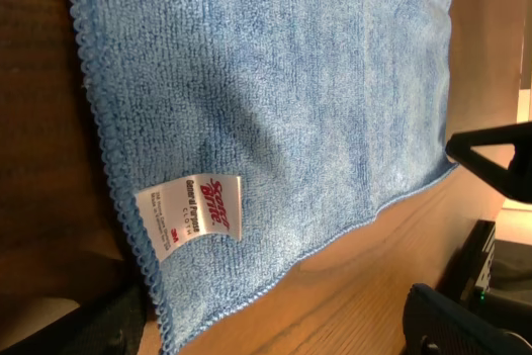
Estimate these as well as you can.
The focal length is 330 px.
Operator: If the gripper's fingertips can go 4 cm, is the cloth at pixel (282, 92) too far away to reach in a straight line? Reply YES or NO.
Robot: YES
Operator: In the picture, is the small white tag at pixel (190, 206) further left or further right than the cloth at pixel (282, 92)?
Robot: left
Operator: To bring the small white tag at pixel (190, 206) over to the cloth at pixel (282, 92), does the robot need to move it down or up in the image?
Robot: up
